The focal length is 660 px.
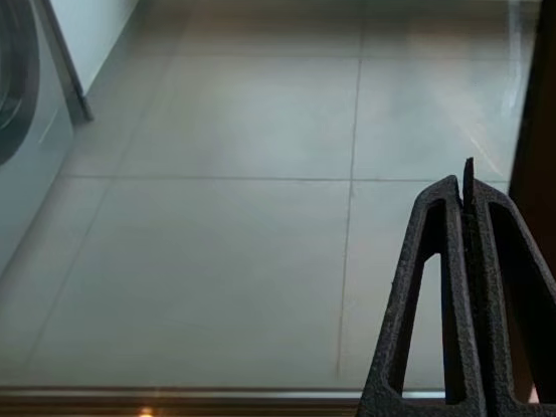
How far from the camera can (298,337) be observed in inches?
37.42

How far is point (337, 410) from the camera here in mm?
1060

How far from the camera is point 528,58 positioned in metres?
0.60

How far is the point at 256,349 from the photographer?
3.228 ft

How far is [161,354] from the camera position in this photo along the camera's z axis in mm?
1023

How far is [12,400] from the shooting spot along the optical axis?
1158 millimetres
